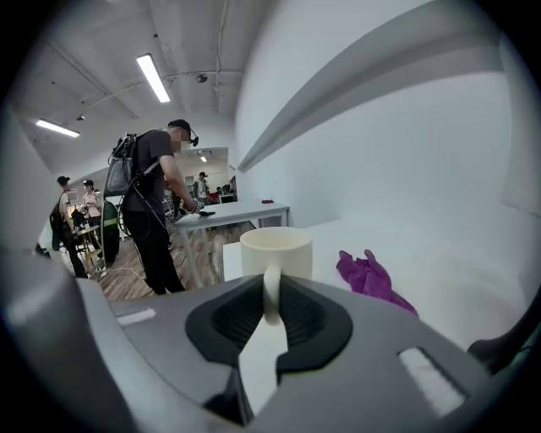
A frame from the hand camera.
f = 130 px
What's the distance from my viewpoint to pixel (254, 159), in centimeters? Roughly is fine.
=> 201 cm
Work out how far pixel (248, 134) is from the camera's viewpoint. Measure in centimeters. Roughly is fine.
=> 166 cm
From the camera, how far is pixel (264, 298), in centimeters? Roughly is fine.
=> 10 cm
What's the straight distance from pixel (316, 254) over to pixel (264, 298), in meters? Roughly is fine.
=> 0.29 m
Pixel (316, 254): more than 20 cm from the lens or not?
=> Yes
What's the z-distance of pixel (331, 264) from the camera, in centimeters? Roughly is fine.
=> 30 cm
